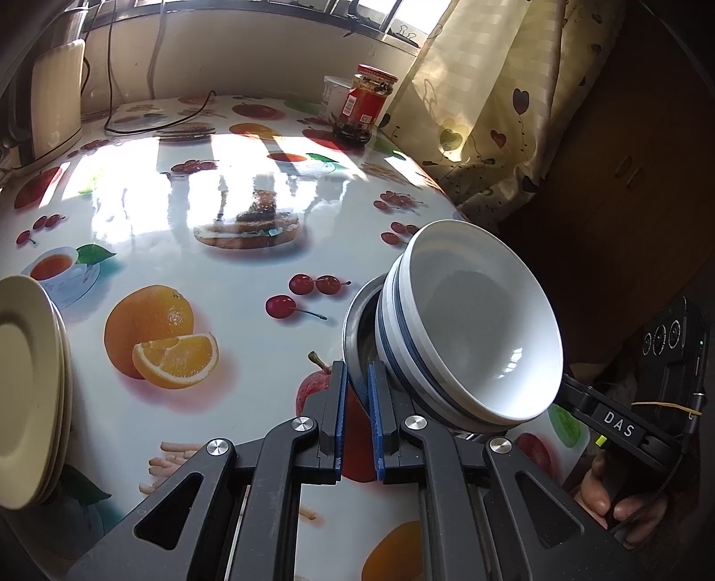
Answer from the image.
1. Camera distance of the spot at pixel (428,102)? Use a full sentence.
Along the camera's viewing axis, the spot at pixel (428,102) is 46.5 centimetres out.
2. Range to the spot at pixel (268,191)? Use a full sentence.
The camera depth at the spot at pixel (268,191) is 24.6 centimetres.
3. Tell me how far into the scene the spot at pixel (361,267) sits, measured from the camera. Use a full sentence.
Relative to the camera, the spot at pixel (361,267) sits at a depth of 23.0 centimetres.
